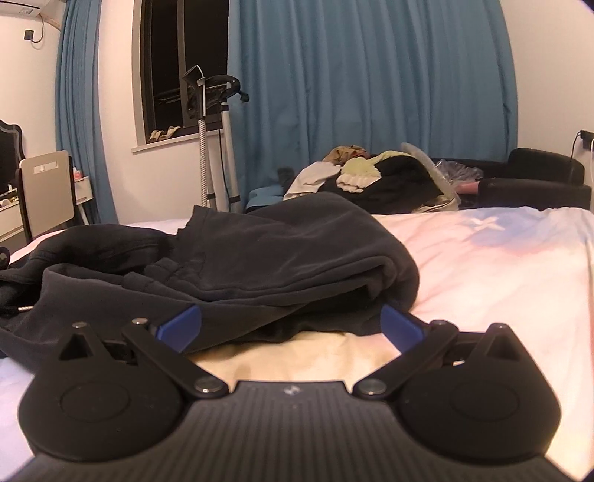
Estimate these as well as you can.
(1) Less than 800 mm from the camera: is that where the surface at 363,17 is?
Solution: No
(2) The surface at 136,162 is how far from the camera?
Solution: Roughly 1508 mm.
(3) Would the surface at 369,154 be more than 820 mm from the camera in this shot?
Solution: Yes
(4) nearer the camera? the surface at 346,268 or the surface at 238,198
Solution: Closer: the surface at 346,268
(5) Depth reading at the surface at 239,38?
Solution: About 1094 mm.
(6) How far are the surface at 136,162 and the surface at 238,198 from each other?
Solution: roughly 879 mm
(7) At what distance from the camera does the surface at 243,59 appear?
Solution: It's 1160 mm away.
